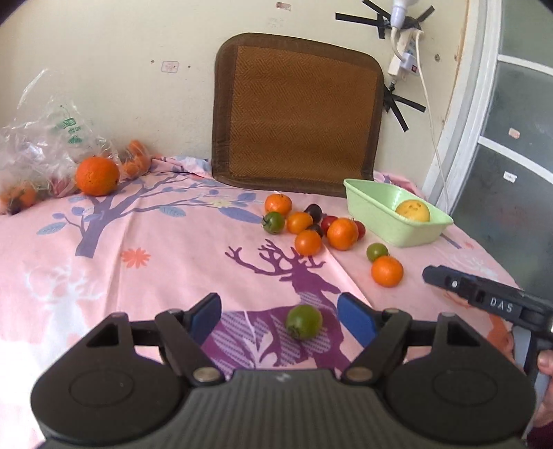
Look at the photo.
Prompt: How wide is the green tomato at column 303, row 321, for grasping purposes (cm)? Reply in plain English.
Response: The width of the green tomato at column 303, row 321 is 3.0 cm.

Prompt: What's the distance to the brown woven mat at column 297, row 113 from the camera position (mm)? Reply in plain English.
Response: The distance between the lens and the brown woven mat at column 297, row 113 is 507 mm.

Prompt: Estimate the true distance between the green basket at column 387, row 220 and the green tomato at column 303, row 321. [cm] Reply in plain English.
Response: The direct distance between the green basket at column 387, row 220 and the green tomato at column 303, row 321 works out to 23.9 cm.

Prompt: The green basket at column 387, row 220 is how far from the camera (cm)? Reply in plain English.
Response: The green basket at column 387, row 220 sits 36.3 cm from the camera.

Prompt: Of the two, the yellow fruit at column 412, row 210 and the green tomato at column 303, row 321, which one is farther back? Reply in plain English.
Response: Between the yellow fruit at column 412, row 210 and the green tomato at column 303, row 321, the more distant from the lens is the yellow fruit.

